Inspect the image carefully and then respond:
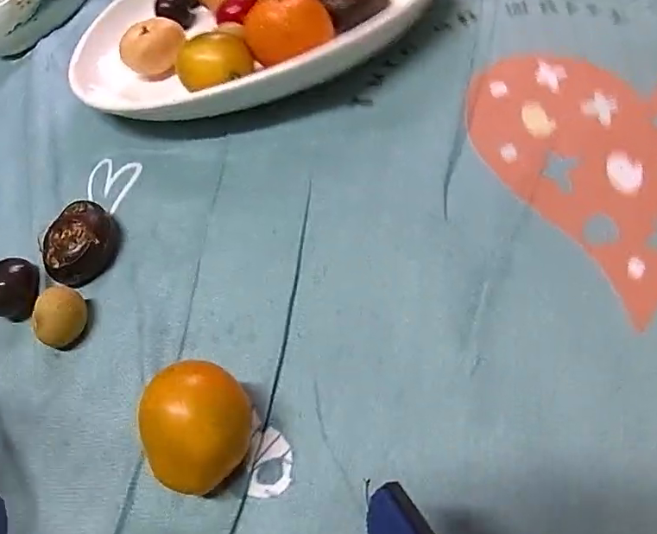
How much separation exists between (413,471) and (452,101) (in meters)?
0.163

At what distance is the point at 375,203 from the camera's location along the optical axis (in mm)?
214

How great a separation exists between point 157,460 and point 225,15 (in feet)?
0.831

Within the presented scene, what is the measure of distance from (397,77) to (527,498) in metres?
0.198

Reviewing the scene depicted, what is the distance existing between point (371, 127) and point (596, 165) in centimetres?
10.2

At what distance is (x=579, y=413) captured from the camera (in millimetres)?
151

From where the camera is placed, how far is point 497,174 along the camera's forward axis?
0.207 m

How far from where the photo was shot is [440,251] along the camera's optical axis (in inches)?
7.68

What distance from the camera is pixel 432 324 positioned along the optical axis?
7.12 inches

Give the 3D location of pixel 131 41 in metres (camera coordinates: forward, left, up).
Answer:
(0.298, 0.114, 0.147)

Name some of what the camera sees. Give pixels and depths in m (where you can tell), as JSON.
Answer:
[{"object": "dark ridged fruit", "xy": [80, 243], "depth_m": 0.229}, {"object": "white plate", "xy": [108, 88]}, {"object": "orange fruit", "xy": [195, 428], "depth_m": 0.147}, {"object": "pale lidded pot", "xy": [22, 2], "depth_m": 0.418}, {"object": "small yellow fruit", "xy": [59, 318], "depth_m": 0.208}, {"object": "dark plum", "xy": [12, 289], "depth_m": 0.227}]

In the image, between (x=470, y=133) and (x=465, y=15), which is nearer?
(x=470, y=133)

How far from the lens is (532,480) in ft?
0.470

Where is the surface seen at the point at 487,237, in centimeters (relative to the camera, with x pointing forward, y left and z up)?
(19.4, -6.0, 1.2)

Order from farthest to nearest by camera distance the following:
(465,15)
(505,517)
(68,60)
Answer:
(68,60), (465,15), (505,517)

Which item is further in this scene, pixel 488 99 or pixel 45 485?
pixel 488 99

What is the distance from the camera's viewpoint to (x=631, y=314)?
163 mm

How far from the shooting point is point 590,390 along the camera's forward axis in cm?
15.4
